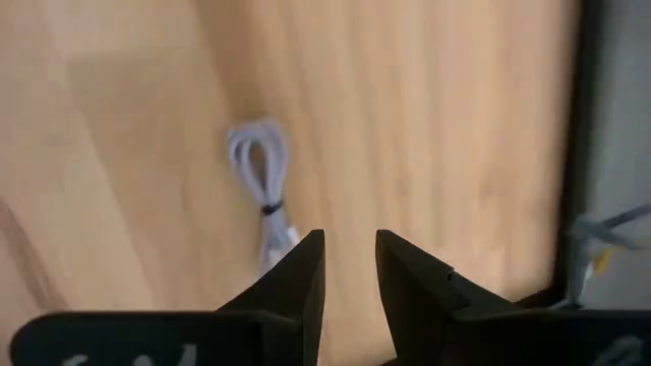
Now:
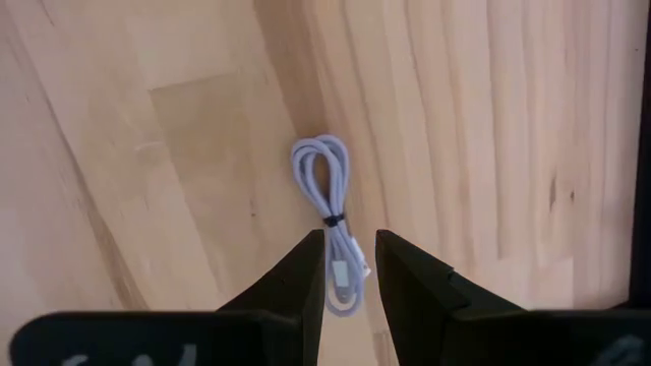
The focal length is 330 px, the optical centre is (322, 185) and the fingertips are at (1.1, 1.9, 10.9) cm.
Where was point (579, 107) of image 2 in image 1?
[515, 107]
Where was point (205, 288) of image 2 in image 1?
[135, 284]
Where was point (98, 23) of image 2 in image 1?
out of view
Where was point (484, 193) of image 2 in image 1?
[423, 186]
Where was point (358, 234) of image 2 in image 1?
[297, 223]
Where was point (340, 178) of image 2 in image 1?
[277, 166]
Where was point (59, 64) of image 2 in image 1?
out of view
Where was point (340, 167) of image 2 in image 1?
[277, 155]
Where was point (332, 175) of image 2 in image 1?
[268, 163]
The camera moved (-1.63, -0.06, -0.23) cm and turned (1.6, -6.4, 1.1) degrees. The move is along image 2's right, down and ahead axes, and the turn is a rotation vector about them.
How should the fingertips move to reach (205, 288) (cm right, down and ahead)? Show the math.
Same point in image 1: (135, 284)
Lens distortion: small, but the point shifts too little to triangulate reliably
Depth ~ 21.0 cm
Right of the camera = (x - centre x) * depth / focal length = (205 - 322) * 21.0 / 330 = -7.4 cm
Down from the camera = (y - centre y) * depth / focal length = (288 - 185) * 21.0 / 330 = 6.6 cm
From the fingertips = (right, down, depth) - fingertips = (-7.4, 6.6, 21.0) - (1.1, 1.9, 10.9) = (-8.5, 4.7, 10.1) cm
Between the fingers? no
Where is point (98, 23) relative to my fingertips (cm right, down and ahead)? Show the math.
Same point in image 1: out of view, so can't triangulate
Depth ~ 16.3 cm
Right of the camera ~ -11.2 cm
Down from the camera ~ -8.1 cm
From the fingertips = (right, down, depth) - fingertips = (-11.2, -8.1, 16.3) - (1.1, 1.9, 10.9) = (-12.3, -10.0, 5.4) cm
Between the fingers? no
